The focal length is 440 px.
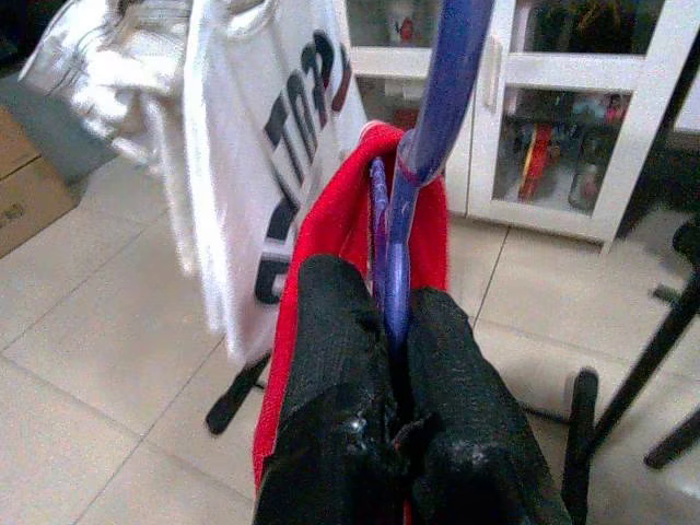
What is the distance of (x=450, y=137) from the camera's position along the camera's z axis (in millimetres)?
65

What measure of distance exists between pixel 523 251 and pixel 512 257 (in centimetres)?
3.4

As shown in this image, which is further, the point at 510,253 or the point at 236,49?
the point at 510,253

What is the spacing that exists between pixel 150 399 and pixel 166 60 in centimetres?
78.5

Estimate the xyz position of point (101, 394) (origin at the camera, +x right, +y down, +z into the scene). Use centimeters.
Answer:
(-54.7, 30.2, 96.0)

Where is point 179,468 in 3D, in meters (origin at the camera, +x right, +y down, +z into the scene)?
(-0.323, 0.401, 0.828)

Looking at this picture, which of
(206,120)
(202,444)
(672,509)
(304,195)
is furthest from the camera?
(202,444)

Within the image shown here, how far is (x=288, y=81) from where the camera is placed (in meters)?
0.444

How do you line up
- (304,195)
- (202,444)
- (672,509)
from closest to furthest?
(304,195) → (672,509) → (202,444)

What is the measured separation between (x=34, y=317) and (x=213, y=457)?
69.6cm

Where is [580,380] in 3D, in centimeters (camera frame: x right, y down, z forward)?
(42.4, 22.9, 81.1)

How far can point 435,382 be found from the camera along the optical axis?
0.215 feet

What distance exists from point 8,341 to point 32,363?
5.14 inches

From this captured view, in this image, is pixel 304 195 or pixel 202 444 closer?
pixel 304 195

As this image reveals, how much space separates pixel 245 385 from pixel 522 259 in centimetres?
69.0

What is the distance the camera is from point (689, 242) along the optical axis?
935 mm

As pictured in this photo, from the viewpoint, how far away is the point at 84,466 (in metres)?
0.858

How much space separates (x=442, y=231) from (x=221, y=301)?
27.8 cm

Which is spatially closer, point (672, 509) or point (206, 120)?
point (206, 120)

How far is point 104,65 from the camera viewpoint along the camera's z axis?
0.345m

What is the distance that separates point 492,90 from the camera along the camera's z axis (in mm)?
879

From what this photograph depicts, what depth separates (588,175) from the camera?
0.963 m

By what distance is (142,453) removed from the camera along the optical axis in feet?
2.822
